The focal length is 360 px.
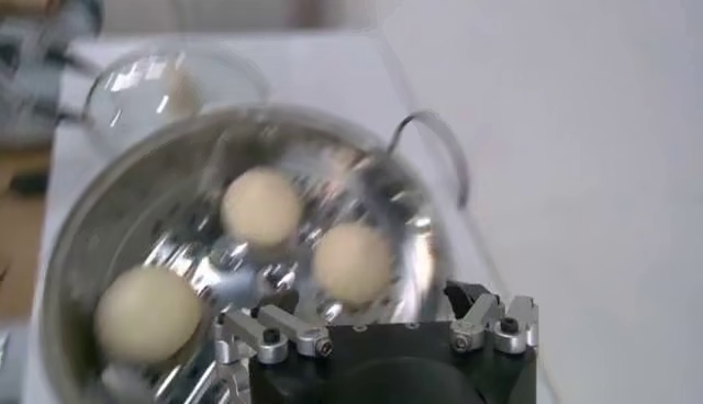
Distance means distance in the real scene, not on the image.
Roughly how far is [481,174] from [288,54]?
1.466 ft

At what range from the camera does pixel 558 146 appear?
0.41 metres

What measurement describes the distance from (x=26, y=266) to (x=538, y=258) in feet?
4.81

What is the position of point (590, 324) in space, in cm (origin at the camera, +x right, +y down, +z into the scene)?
(26.4, 12.9, 40.1)

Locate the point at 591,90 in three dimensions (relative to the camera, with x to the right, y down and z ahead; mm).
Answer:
(234, -117, 354)

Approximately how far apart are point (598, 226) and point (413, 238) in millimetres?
200

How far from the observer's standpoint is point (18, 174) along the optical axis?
1.31 meters

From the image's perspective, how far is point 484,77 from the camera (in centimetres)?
51.6

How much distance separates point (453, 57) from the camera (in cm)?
57.7

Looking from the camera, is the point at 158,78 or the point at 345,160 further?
the point at 158,78

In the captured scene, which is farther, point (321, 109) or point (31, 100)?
point (321, 109)

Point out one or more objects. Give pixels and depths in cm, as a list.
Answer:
- basket (77,220): 27.0 cm

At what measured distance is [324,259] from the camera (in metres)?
0.32

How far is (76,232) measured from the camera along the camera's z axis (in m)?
0.27

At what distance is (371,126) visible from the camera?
2.186 ft

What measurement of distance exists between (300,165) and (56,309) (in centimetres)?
24.1

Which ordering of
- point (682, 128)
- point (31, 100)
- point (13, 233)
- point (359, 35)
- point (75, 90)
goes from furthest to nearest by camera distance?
point (13, 233)
point (359, 35)
point (75, 90)
point (31, 100)
point (682, 128)

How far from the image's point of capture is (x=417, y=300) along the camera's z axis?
326 mm
